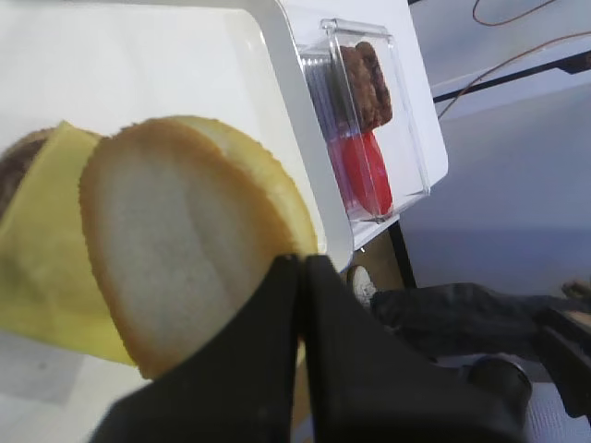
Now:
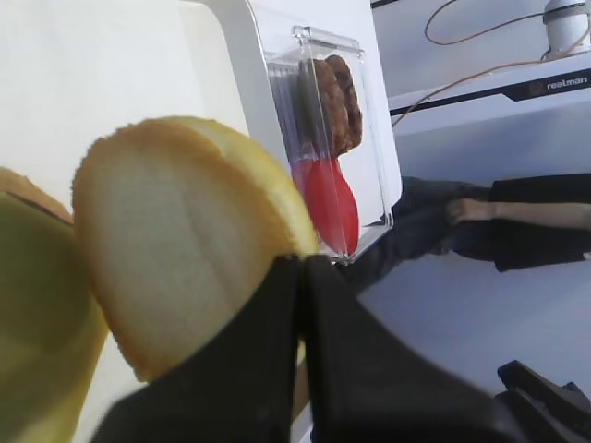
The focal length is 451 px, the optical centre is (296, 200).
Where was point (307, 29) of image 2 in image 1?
[334, 20]
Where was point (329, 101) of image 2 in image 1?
[355, 80]
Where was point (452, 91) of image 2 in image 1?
[505, 70]
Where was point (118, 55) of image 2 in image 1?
[177, 56]
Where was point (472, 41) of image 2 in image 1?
[523, 18]
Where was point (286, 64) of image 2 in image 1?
[320, 53]
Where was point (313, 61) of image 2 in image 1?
[340, 47]
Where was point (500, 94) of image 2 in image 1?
[555, 68]
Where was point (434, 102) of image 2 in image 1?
[486, 83]
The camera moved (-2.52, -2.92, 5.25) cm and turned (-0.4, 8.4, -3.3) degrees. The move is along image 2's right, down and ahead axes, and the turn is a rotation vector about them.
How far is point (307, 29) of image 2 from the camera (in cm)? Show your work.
Match in image 1: (334, 20)
Lens distortion: small
Without the rotation = (334, 20) rotated by (0.4, -8.4, 3.3) degrees = (278, 18)
Parallax in x = 278 - 307 = -29 px
Pixels from centre = 278 - 296 = -18 px
Depth = (focal length * move right - pixels from centre * move ahead) / parallax = (451 * (-2.52) - (-18) * 5.25) / (-29) = (-1136.52 - (-94.5)) / (-29) = -1042.02 / (-29) = 35.9 cm
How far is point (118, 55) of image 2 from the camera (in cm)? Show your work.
Match in image 1: (177, 56)
Lens distortion: small
Without the rotation = (177, 56) rotated by (0.4, -8.4, 3.3) degrees = (112, 36)
Parallax in y = 36 - 55 = -19 px
Pixels from centre = 36 - 200 = -164 px
Depth = (focal length * move down - pixels from centre * move ahead) / parallax = (451 * (-2.92) - (-164) * 5.25) / (-19) = (-1316.92 - (-861)) / (-19) = -455.92 / (-19) = 24.0 cm
